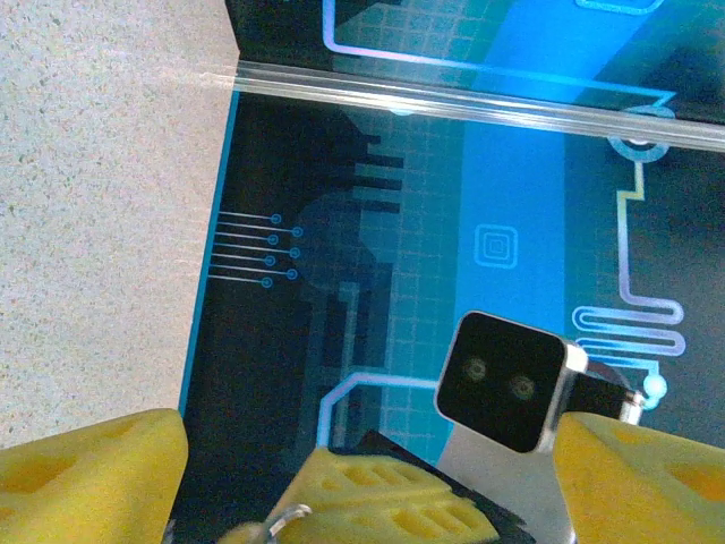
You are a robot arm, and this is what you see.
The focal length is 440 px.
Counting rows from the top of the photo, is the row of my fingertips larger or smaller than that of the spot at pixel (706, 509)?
smaller
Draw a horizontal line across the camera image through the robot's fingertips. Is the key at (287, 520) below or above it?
below
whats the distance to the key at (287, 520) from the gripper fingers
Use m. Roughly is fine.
0.02 m
